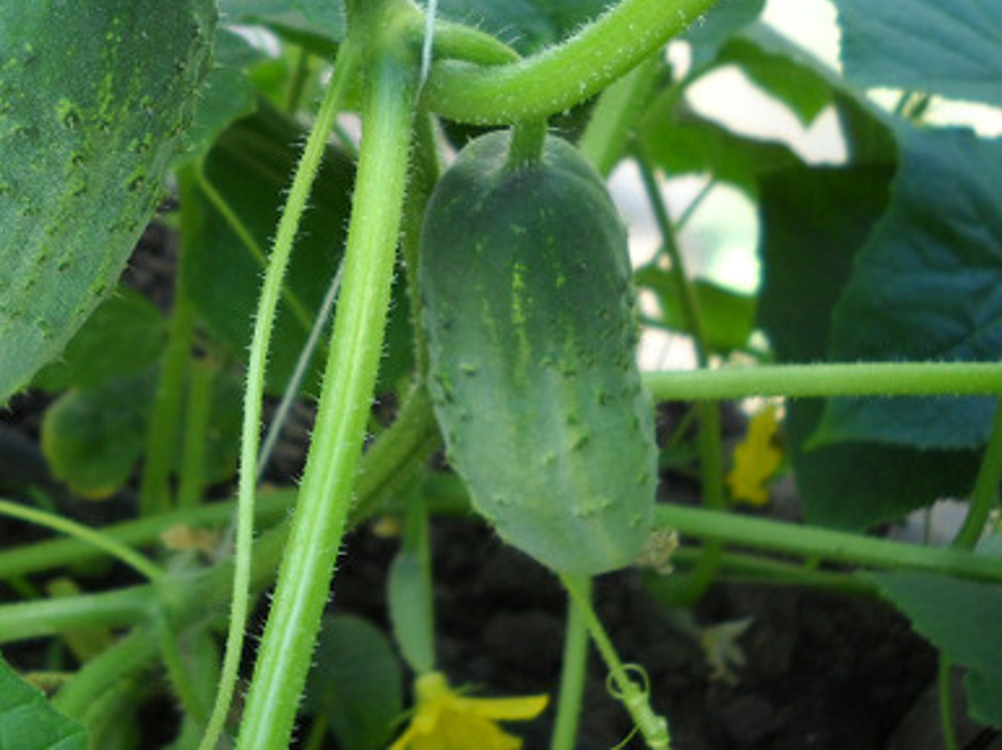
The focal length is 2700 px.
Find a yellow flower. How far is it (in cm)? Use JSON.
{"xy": [464, 720], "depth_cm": 51.8}
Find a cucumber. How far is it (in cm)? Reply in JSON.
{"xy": [35, 126], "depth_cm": 38.7}
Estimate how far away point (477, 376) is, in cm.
41.8
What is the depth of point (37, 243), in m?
0.394
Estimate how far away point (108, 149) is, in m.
0.389
